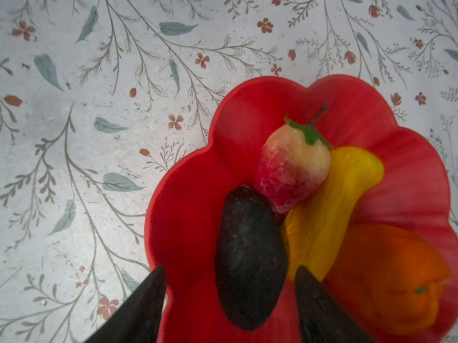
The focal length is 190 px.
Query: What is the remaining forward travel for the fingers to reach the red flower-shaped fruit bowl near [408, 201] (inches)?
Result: 3 in forward.
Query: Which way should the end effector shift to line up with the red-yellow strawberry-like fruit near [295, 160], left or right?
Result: Right!
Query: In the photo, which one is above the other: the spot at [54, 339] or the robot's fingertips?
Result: The robot's fingertips appear above the spot at [54, 339] in the photo.
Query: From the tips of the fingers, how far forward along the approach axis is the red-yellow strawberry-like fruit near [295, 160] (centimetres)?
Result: 5 cm forward.
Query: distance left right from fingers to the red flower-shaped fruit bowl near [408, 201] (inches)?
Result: Around 6 in to the right.
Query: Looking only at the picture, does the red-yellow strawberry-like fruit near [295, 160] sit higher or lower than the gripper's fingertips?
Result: The red-yellow strawberry-like fruit near [295, 160] is higher in the picture.
